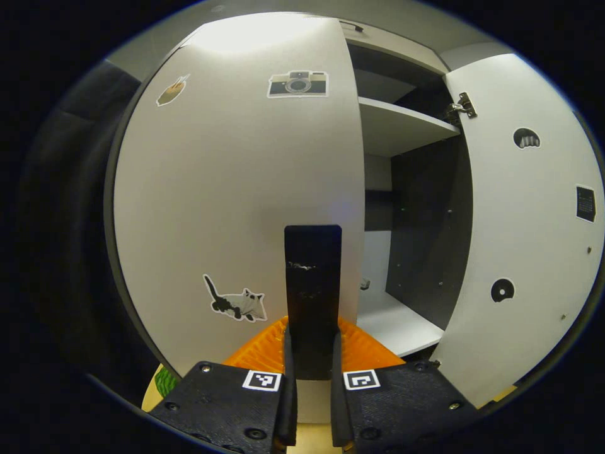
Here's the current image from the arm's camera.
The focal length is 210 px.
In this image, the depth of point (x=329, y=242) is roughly 0.105 meters.
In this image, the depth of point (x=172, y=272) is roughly 0.157 meters.
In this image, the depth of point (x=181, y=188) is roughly 0.152 meters.
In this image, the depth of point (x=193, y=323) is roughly 0.162 meters.
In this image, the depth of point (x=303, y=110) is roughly 0.158 meters.
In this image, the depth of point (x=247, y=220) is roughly 0.162 meters.
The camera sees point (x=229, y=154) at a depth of 0.155 meters.
